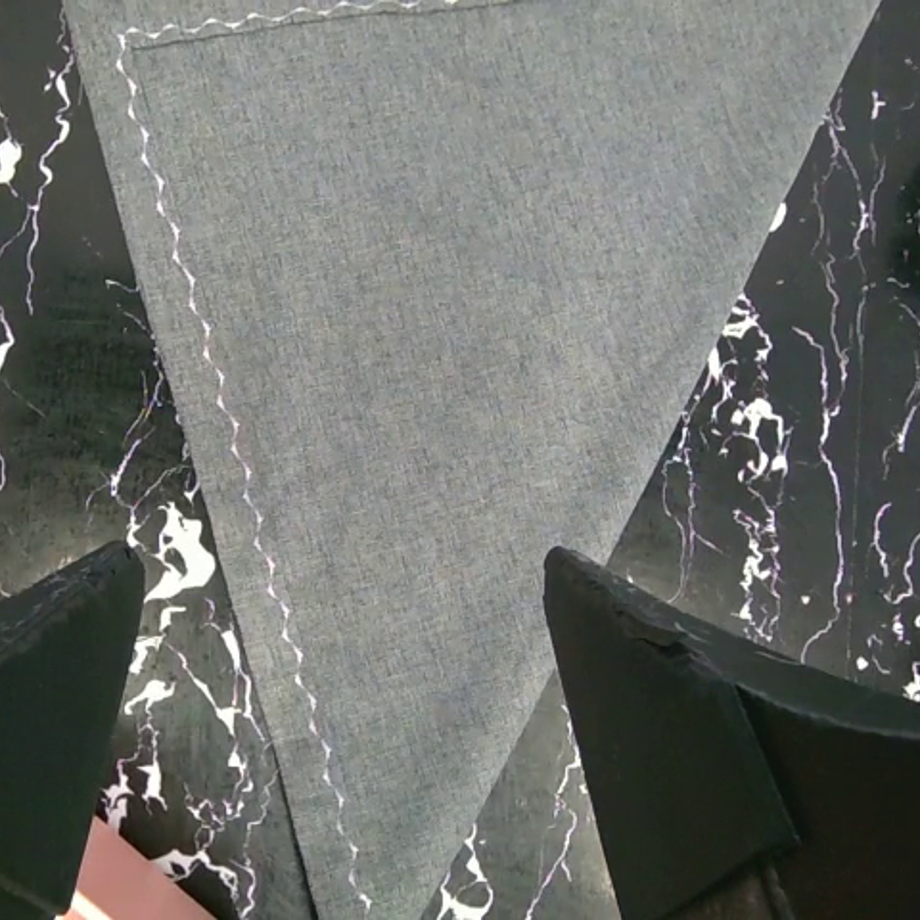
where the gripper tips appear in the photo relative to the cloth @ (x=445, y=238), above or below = below
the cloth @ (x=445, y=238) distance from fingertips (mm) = 258
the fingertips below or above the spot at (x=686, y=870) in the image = above
